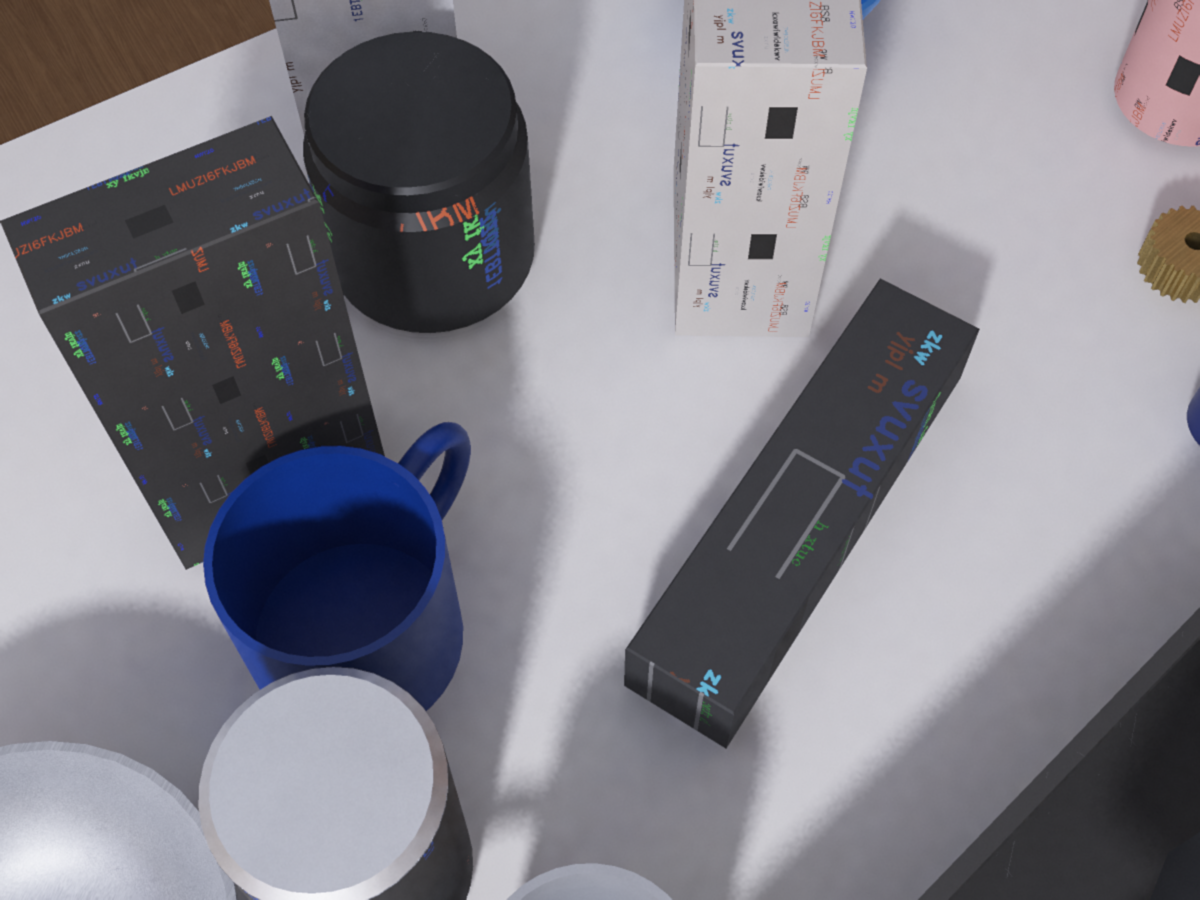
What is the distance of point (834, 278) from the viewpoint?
26.57 inches

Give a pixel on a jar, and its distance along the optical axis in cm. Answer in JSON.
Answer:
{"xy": [421, 180], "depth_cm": 57.9}

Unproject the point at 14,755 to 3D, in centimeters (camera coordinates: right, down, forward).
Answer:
(-19.7, 10.3, 51.8)

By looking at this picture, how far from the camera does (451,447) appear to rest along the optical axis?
0.571m

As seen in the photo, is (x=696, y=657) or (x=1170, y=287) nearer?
(x=696, y=657)

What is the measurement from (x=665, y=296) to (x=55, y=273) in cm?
28.7

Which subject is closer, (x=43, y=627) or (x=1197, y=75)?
(x=43, y=627)

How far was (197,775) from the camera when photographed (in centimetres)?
56.8

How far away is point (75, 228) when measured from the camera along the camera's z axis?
46.3 cm

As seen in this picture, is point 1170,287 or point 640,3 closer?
point 1170,287

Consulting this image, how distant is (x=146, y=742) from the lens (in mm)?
574

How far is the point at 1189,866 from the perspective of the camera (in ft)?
1.563

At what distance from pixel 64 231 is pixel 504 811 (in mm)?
254

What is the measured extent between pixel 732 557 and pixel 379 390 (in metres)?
0.175

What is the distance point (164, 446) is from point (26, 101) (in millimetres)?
1336

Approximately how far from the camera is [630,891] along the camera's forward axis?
1.585 feet

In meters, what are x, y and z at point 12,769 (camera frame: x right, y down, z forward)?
(-0.200, 0.109, 0.524)

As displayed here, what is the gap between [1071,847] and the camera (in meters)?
0.552

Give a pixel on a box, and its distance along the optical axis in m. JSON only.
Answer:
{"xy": [200, 320], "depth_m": 0.487}
